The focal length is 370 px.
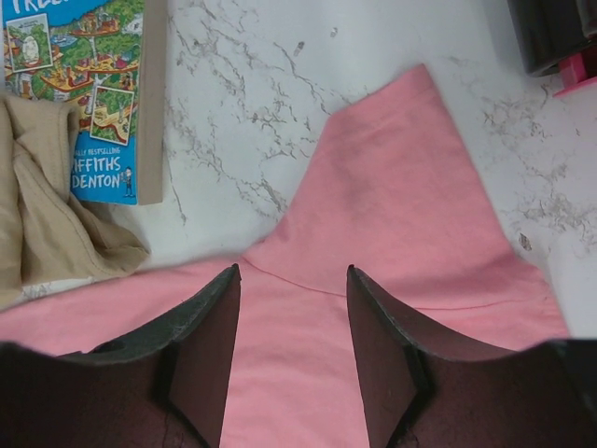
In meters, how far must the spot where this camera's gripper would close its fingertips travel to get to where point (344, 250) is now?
0.118

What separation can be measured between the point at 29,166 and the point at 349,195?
9.16 inches

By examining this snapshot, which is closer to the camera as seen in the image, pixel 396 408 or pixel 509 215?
pixel 396 408

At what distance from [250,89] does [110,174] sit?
0.122 metres

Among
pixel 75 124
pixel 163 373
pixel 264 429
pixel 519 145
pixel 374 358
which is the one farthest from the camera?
pixel 264 429

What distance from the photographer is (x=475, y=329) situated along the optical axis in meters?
0.248

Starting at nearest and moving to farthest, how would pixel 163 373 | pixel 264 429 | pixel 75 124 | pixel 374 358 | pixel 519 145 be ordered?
pixel 163 373, pixel 374 358, pixel 519 145, pixel 75 124, pixel 264 429

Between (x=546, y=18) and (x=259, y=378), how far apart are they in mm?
296

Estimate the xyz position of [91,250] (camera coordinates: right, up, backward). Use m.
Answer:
(-0.150, -0.019, -0.266)

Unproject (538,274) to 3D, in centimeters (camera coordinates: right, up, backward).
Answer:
(14.5, -3.0, -21.7)

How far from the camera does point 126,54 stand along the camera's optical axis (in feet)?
0.841

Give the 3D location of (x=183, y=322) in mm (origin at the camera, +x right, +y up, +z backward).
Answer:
(-28, -24, -90)

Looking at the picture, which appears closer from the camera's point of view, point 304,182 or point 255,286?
point 304,182

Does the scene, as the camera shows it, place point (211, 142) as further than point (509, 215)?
Yes

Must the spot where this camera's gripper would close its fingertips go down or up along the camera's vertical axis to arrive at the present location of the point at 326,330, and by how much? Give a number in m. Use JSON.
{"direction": "down", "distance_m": 0.058}

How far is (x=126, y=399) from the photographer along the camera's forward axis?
2.08 inches

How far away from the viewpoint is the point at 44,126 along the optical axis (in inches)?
10.11

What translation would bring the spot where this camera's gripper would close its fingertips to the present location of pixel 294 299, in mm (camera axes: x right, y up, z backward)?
(0, -35, -125)

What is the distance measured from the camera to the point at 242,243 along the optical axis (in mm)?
283

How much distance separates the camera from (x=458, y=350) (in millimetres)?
68

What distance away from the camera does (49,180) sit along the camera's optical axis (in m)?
0.263

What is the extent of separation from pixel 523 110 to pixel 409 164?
0.255 feet

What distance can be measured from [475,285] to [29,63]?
1.200ft

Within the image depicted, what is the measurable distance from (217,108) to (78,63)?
0.354 feet

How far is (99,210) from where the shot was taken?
304mm

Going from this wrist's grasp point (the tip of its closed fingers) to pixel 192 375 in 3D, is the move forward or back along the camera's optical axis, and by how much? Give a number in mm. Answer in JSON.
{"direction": "back", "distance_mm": 66}

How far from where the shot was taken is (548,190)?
0.767 ft
